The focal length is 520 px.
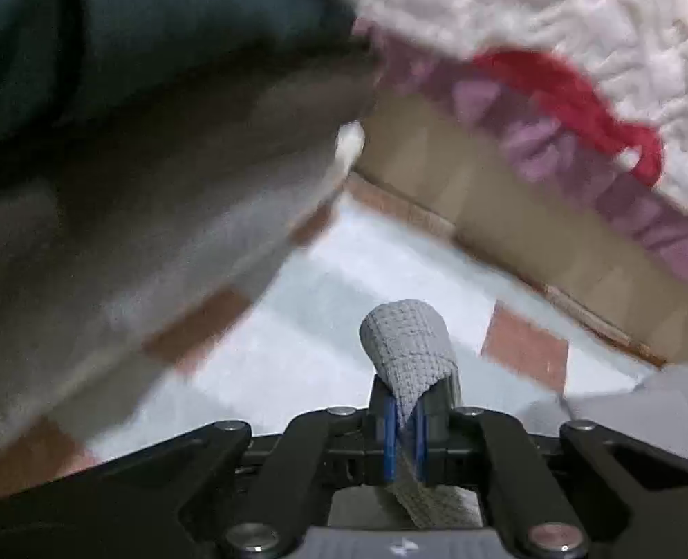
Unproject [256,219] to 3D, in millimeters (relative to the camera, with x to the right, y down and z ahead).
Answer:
(-43, -29, 249)

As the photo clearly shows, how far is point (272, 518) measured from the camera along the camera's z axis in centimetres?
6.6

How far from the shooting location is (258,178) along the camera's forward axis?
239 mm

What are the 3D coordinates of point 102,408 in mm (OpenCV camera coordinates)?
(-114, 60, 217)

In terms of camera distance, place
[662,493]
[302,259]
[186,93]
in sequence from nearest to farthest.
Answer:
[662,493] → [186,93] → [302,259]

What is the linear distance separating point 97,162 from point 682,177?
0.388 m

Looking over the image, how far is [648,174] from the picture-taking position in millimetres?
336

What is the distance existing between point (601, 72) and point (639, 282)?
185 mm

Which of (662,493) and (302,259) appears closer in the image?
(662,493)

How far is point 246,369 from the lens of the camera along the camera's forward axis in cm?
26.3

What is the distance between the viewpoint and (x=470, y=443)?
9.7 centimetres

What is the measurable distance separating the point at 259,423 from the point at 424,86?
274 mm

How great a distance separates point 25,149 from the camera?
0.380 feet

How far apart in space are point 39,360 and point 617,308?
16.94 inches

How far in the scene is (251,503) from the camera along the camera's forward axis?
0.071 m

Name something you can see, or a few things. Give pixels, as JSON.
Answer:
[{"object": "grey garment", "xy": [410, 355]}]

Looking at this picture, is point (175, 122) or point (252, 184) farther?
point (252, 184)

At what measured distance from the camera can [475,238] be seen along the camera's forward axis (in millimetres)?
434
